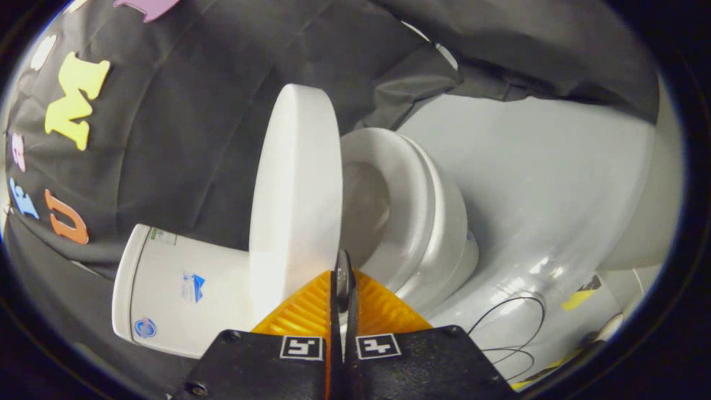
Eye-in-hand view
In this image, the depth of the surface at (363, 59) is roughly 31.2 inches.
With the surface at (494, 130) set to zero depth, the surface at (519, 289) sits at -8.1 inches.
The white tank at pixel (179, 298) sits 12.7 inches from the camera.
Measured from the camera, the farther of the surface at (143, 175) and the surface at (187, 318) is the surface at (143, 175).
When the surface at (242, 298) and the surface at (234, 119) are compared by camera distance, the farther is the surface at (234, 119).
